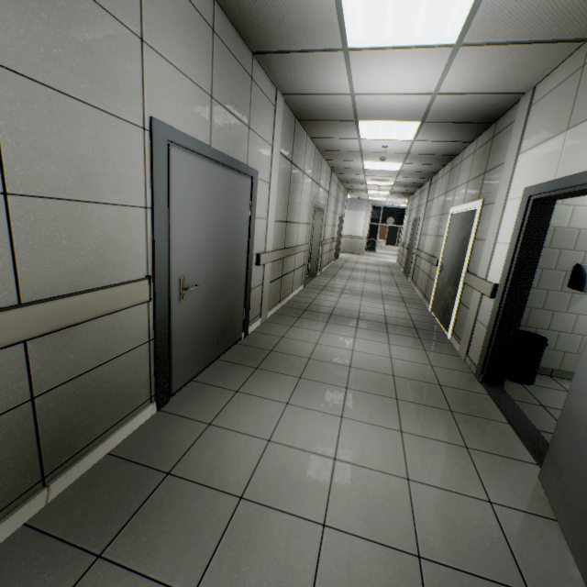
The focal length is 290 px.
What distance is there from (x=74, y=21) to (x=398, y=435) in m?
3.28

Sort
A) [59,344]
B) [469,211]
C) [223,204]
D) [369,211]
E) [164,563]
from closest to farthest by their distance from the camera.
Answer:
1. [164,563]
2. [59,344]
3. [223,204]
4. [469,211]
5. [369,211]

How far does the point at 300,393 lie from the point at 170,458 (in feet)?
4.17

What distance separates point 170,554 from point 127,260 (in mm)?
1636

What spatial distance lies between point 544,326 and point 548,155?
6.90 ft

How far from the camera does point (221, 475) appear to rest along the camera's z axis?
74.2 inches

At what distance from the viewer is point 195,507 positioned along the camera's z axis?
1665mm

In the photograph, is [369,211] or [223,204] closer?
[223,204]

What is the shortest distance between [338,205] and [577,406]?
37.2ft

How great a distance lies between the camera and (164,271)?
224cm

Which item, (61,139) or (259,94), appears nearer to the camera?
(61,139)

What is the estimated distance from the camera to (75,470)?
1.75m

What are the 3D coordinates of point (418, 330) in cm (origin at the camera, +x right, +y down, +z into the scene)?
(217, 64, 508)

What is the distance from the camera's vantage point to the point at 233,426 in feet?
7.68

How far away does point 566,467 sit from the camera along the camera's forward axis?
1.78m

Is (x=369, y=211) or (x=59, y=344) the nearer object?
(x=59, y=344)

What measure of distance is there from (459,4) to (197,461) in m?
3.77

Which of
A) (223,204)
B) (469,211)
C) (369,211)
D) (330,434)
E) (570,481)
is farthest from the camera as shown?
(369,211)

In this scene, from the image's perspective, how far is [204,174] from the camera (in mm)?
2580

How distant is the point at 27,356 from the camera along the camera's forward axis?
141 cm

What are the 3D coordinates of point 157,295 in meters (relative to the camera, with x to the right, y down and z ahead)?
(-1.02, 0.02, 2.20)

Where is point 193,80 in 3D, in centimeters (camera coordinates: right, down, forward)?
(-78, -165, 227)

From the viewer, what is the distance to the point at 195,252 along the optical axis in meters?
2.62
